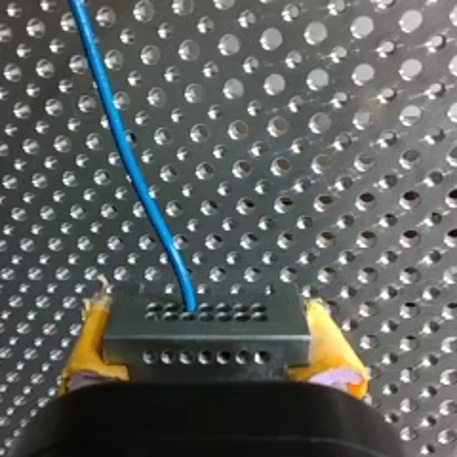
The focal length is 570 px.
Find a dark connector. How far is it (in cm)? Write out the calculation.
Pixel: (206, 322)
Edge pixels: (103, 332), (309, 335)
Size in the image = √((309 - 103)² + (335 - 332)²) = 206 px
True size ≈ 4.0 cm
Depth = focal length × true size / size in the image = 570 × 4.0 / 206 = 11.1 cm
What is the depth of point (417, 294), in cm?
29.3
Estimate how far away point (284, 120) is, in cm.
27.9
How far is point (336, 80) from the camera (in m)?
0.263
